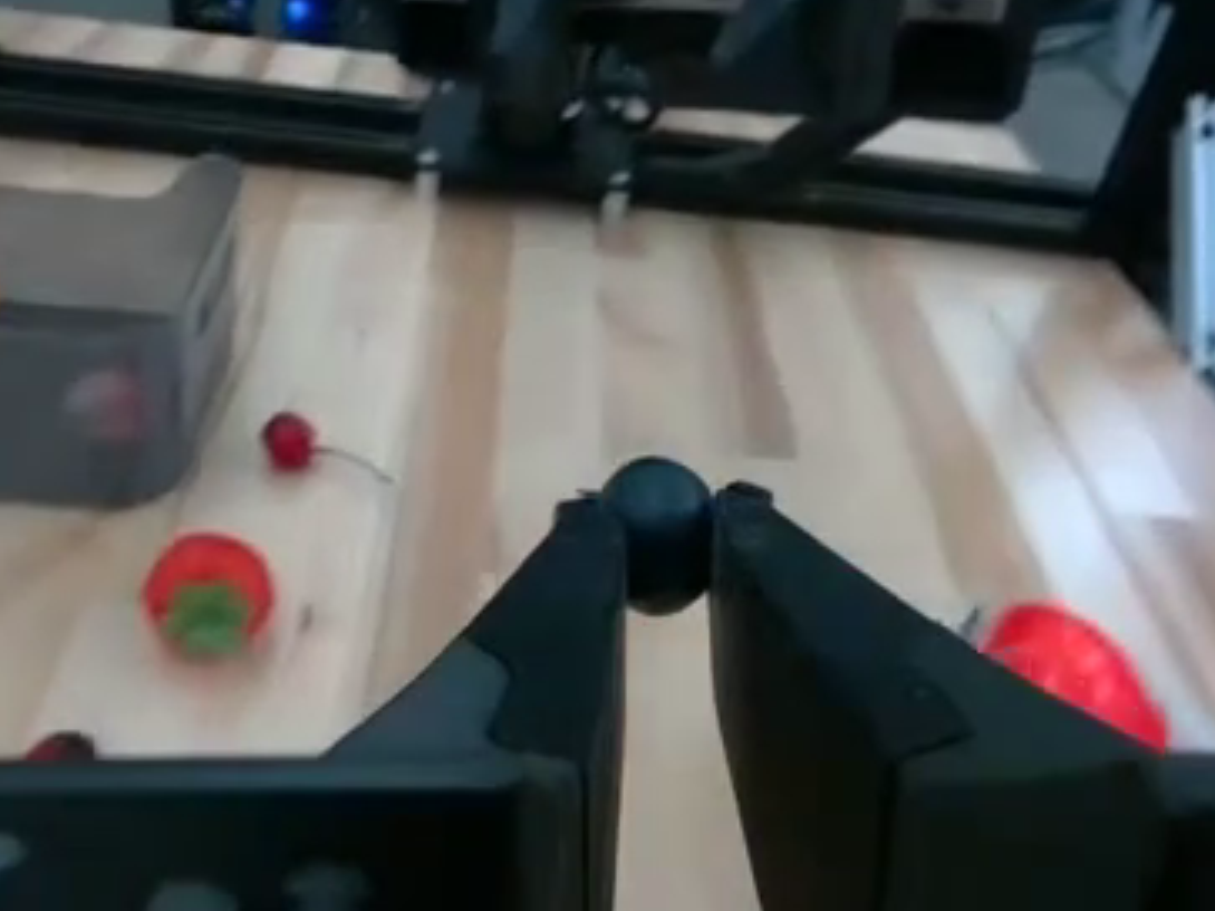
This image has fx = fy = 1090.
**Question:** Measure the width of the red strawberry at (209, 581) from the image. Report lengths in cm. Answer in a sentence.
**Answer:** The real-world width of the red strawberry at (209, 581) is close to 4.0cm.

